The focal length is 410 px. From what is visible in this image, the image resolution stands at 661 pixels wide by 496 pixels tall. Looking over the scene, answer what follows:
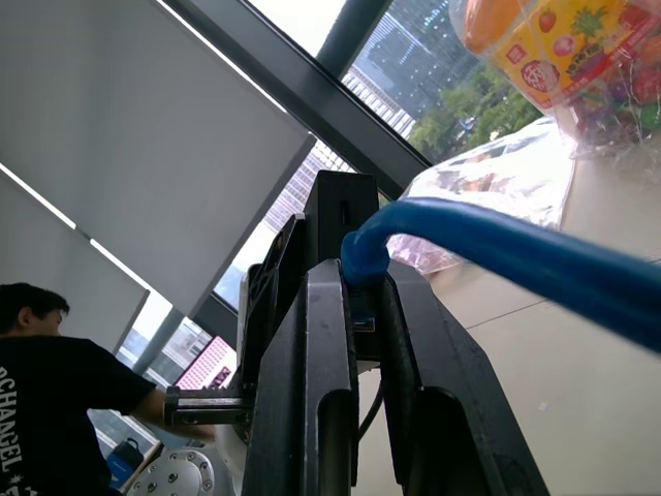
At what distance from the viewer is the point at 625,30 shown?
1.009ft

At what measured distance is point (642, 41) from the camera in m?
0.306

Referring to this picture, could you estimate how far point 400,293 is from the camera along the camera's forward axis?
76 mm

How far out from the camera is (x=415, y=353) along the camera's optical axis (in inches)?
2.52

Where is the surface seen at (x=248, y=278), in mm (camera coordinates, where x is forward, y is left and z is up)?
(195, 37, -15)

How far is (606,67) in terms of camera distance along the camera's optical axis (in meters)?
0.335

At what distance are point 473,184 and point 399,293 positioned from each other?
0.510 meters

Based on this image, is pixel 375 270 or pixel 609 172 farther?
pixel 609 172

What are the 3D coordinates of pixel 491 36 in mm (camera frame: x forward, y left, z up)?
(366, -151, 192)

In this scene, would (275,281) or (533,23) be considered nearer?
(275,281)

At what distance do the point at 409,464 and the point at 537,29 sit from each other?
38.7cm

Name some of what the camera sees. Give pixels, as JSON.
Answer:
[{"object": "black shirt", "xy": [53, 382]}]

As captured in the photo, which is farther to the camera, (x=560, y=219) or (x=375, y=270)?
(x=560, y=219)

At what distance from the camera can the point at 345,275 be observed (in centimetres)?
8.6

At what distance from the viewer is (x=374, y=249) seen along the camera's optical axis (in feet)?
0.259

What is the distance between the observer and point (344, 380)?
6.0 cm

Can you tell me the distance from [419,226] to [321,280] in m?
0.027

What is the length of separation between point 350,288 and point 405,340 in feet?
0.071
